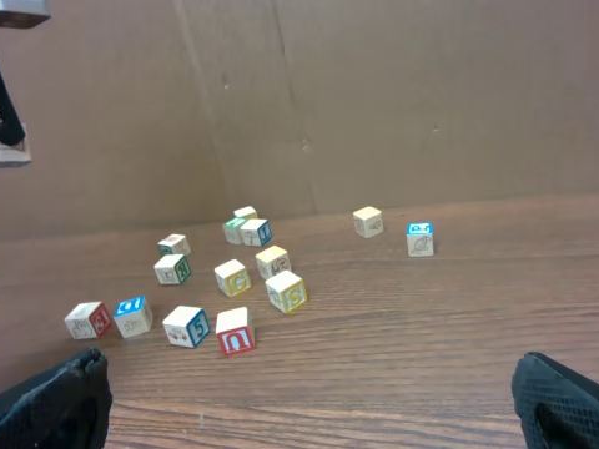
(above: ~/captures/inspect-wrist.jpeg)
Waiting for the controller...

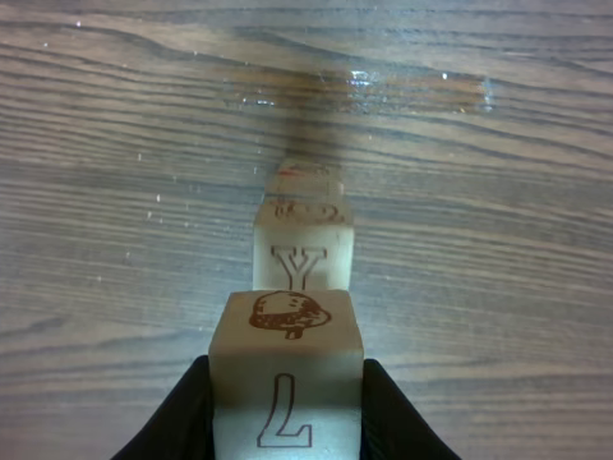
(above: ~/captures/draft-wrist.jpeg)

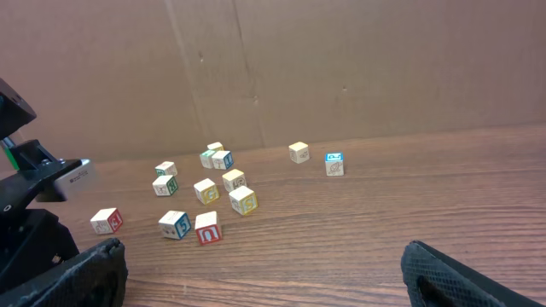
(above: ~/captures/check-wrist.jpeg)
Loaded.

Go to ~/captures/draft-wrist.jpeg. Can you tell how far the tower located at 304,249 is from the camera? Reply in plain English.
It's 126 millimeters away.
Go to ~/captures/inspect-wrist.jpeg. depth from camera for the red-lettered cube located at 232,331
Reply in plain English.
The red-lettered cube located at 232,331 sits about 379 millimeters away.
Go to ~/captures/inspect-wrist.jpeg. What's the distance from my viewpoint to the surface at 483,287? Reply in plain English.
Roughly 402 millimeters.
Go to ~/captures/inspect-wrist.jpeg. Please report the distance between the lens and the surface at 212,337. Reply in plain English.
Depth: 421 millimeters.
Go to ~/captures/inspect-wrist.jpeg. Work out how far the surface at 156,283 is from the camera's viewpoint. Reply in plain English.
It's about 553 millimeters away.
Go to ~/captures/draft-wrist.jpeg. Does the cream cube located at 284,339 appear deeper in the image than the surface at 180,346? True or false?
False
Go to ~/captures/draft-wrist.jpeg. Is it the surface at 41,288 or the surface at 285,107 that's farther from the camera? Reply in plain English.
Looks like the surface at 41,288.
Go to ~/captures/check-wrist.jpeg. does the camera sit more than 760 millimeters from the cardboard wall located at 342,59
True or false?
False
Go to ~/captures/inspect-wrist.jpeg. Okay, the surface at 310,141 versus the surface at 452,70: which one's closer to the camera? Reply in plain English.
That's the surface at 452,70.
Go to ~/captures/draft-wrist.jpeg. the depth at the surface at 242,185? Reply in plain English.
214 millimeters from the camera.
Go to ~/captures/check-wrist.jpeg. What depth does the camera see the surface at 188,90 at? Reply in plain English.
Roughly 637 millimeters.
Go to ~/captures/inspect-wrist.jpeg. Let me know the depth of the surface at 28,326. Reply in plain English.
Looks like 521 millimeters.
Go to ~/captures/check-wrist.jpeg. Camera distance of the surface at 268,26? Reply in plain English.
The camera is 542 millimeters from the surface at 268,26.
